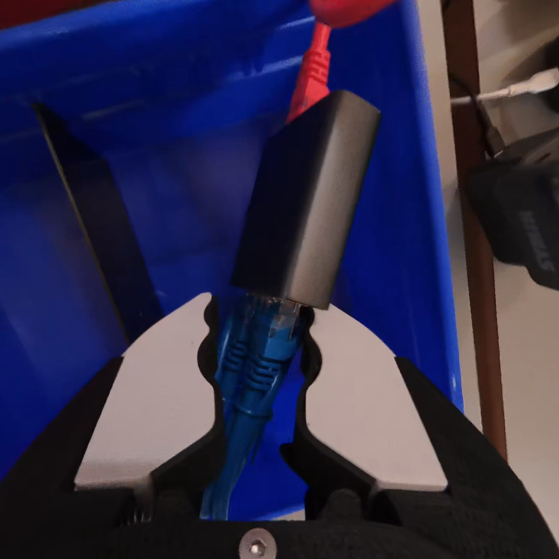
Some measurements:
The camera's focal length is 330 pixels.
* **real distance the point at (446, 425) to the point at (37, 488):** 84 millimetres
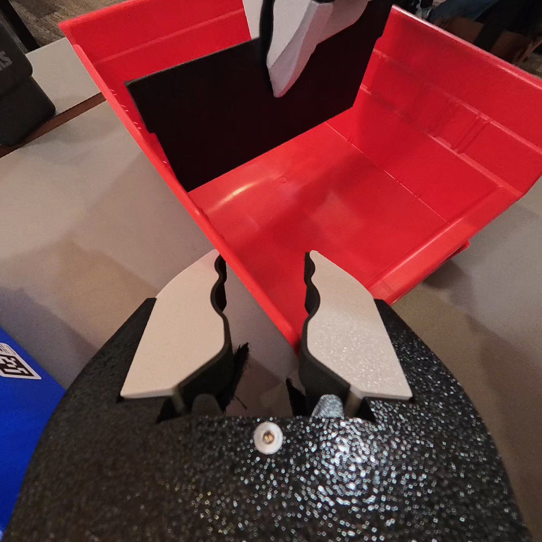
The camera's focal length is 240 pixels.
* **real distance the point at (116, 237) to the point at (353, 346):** 229 millimetres
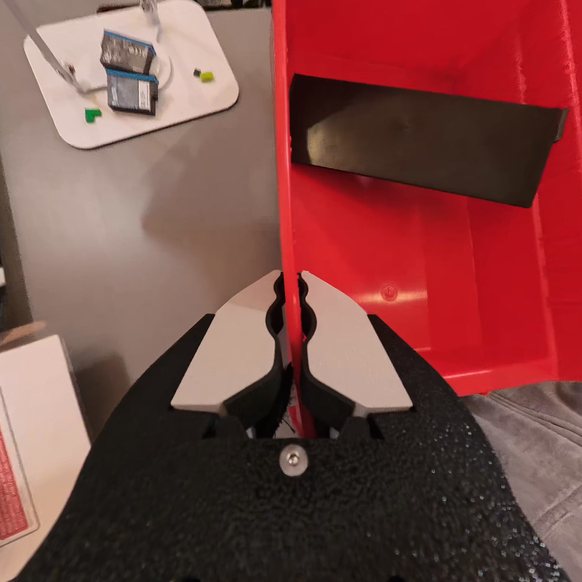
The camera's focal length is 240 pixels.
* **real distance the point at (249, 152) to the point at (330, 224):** 194 millimetres
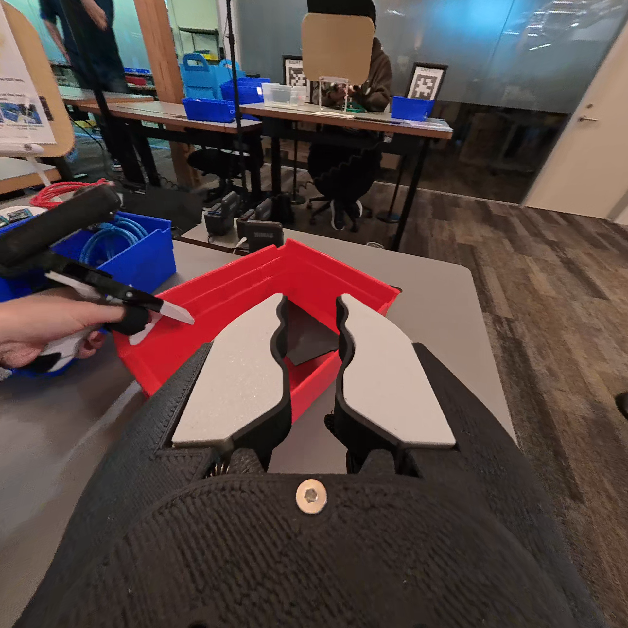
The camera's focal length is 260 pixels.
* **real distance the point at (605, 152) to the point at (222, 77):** 3860 millimetres
